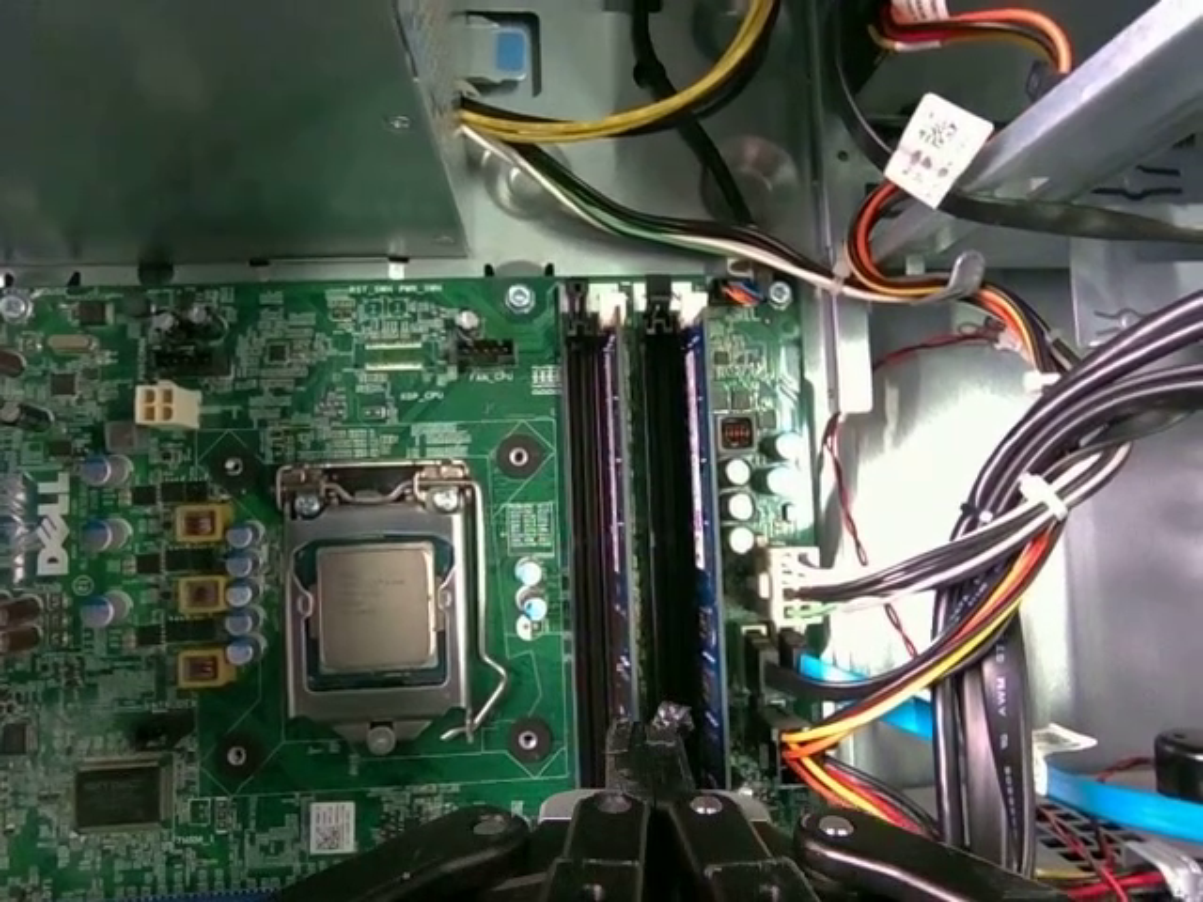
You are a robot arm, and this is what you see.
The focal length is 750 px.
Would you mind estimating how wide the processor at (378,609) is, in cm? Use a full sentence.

The physical width of the processor at (378,609) comes out to 3.1 centimeters.

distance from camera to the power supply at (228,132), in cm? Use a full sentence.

The power supply at (228,132) has a depth from the camera of 13.9 centimeters.

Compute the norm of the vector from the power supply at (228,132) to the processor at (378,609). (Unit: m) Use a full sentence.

The distance separating the power supply at (228,132) and the processor at (378,609) is roughly 0.114 meters.

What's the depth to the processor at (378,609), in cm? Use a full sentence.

From where the picture was taken, the processor at (378,609) is about 19.1 centimeters away.

